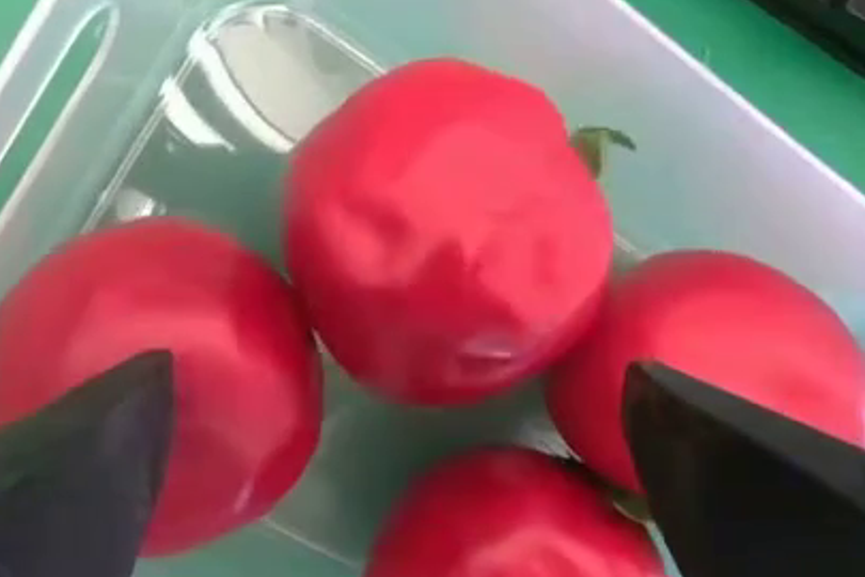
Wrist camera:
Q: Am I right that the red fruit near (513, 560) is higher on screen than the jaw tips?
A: No.
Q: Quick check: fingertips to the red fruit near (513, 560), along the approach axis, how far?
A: 0.012 metres.
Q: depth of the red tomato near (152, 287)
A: 0.118 metres.
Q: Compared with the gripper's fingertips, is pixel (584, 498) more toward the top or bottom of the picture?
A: Bottom.
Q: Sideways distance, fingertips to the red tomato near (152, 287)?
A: Left 0.043 metres.
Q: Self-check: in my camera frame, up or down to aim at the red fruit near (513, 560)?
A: Down.
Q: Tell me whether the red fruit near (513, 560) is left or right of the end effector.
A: Right.
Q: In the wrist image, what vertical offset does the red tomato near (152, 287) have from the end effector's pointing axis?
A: Up 0.011 metres.
